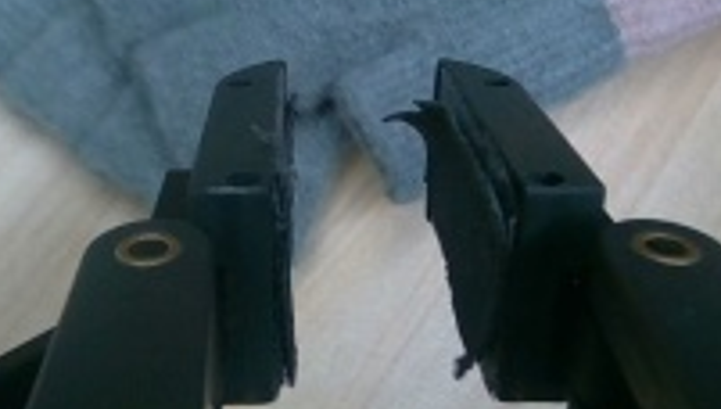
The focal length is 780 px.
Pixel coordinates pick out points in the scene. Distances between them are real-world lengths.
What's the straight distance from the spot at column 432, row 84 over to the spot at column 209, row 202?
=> 0.085 meters
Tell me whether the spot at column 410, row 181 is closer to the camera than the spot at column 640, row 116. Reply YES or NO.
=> YES
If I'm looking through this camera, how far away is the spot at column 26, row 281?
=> 0.151 meters
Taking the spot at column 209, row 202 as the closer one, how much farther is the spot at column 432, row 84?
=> 0.076 meters
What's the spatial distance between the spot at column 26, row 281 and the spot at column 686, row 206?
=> 0.147 meters
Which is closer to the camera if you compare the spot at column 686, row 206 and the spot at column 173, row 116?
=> The spot at column 173, row 116
